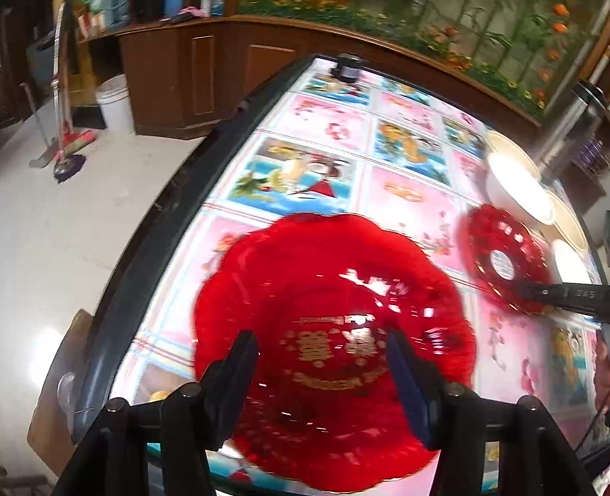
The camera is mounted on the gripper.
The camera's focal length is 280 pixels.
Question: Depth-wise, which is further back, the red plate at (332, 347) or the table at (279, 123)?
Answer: the table

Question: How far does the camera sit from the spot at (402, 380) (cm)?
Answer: 8.4 cm

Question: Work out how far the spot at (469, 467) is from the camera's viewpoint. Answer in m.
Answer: 0.038 m

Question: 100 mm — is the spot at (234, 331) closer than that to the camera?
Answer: no

